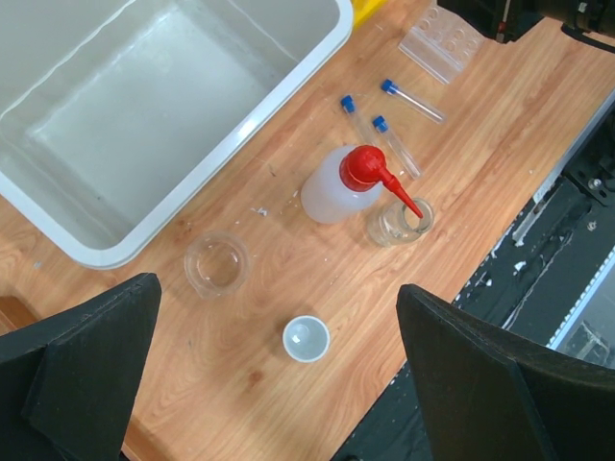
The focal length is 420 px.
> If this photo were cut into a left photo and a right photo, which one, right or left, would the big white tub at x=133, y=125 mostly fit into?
left
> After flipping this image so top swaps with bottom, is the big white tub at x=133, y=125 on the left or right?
left
